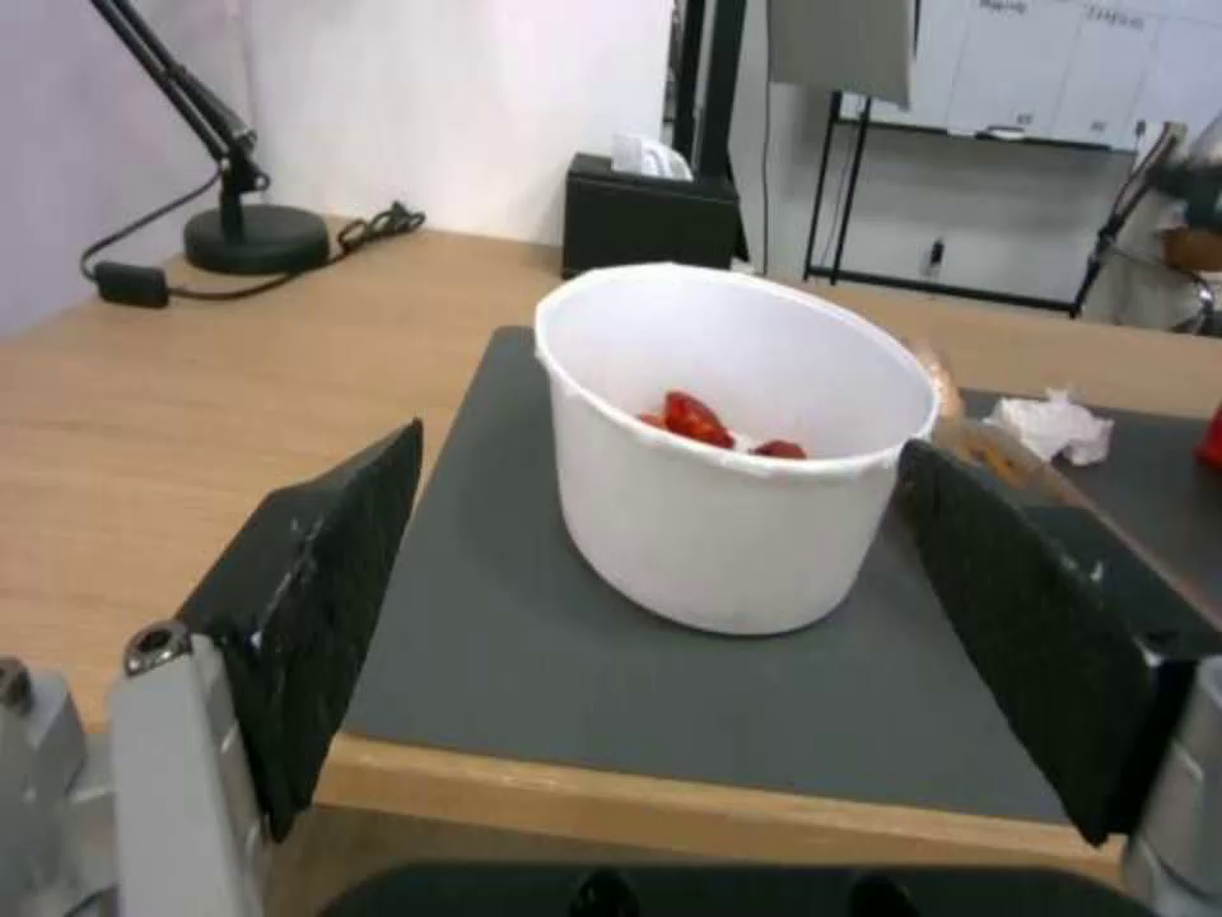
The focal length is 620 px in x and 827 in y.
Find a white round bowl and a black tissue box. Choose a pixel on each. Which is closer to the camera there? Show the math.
White round bowl: pixel (732, 543), depth ≈ 28.7 cm
Black tissue box: pixel (621, 218), depth ≈ 70.7 cm
Compare the depths: 28.7 < 70.7
Answer: white round bowl
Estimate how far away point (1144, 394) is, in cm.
66.7
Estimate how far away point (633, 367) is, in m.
0.439
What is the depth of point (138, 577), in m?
0.316
